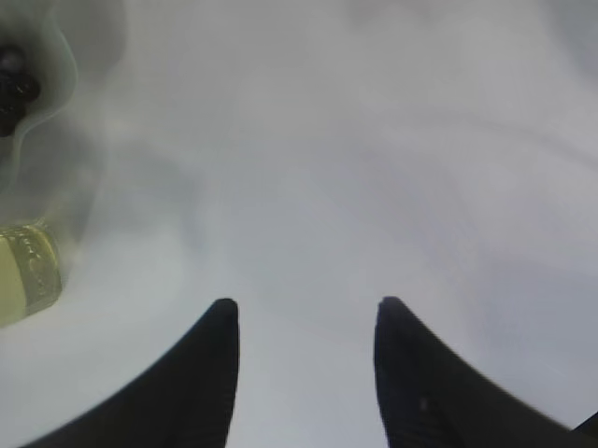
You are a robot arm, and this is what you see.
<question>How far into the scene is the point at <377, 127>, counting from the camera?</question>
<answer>About 34 centimeters</answer>
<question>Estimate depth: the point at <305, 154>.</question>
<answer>About 33 centimeters</answer>
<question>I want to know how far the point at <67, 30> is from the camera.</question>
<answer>About 32 centimeters</answer>
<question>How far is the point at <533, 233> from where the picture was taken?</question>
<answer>About 34 centimeters</answer>
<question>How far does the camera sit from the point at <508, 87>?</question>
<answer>About 34 centimeters</answer>
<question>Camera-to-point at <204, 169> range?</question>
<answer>About 33 centimeters</answer>
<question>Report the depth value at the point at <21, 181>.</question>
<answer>About 32 centimeters</answer>
